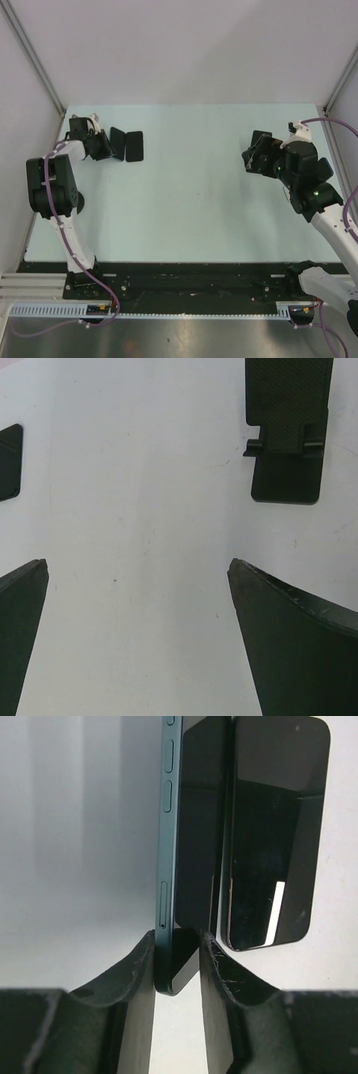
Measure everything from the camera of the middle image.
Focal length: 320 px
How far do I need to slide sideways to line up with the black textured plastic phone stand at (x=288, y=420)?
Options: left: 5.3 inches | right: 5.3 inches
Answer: right: 5.3 inches
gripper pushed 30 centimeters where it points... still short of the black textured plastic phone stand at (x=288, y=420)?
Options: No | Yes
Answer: No
